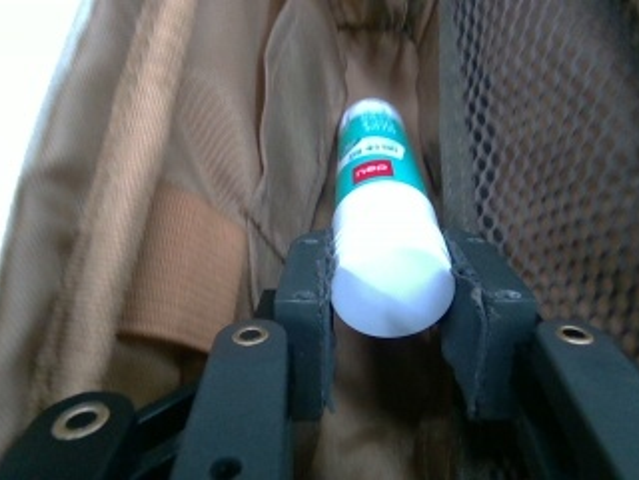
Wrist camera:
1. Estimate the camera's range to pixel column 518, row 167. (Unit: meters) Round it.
~0.10 m
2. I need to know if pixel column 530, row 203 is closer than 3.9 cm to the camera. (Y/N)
N
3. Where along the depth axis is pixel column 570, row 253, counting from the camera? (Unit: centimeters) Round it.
~9 cm
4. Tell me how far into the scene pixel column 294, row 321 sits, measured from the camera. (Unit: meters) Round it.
~0.07 m
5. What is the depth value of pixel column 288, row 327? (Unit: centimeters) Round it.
~8 cm
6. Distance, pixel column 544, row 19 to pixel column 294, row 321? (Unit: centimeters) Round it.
~9 cm
